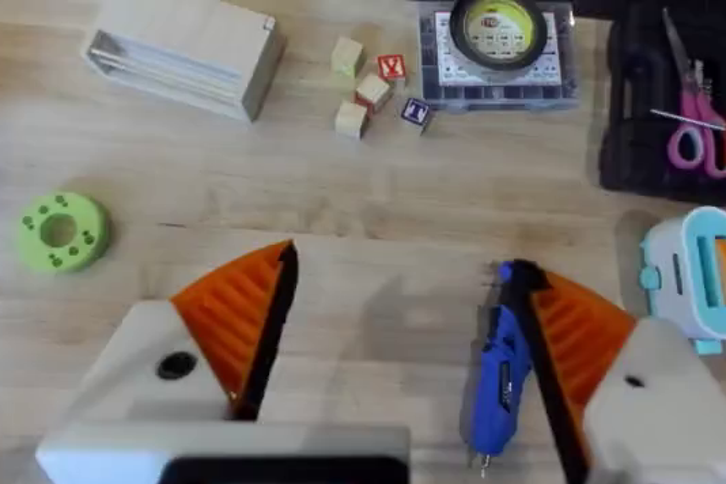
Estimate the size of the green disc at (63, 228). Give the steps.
Real span: about 8.6 cm
Edges: (63, 192), (63, 271)
Span in pixels = 271 - 192 = 79 px
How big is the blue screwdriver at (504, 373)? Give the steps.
Real span: about 14.6 cm
Edges: (492, 456), (513, 313)
Span in pixels = sqrt((513 - 492)^2 + (456 - 313)^2) = 145 px
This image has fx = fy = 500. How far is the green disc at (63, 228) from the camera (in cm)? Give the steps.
Depth = focal length * real span / span in pixels = 500 * 8.6 / 79 = 54.4 cm
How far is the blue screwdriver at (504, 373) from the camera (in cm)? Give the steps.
Depth = focal length * real span / span in pixels = 500 * 14.6 / 145 = 50.3 cm
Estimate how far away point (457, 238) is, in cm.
58.2
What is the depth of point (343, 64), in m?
0.589
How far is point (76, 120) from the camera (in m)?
0.573
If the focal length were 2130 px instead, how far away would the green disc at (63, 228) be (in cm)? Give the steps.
Depth = focal length * real span / span in pixels = 2130 * 8.6 / 79 = 231.9 cm
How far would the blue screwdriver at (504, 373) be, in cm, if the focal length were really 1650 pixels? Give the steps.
Depth = focal length * real span / span in pixels = 1650 * 14.6 / 145 = 166.1 cm
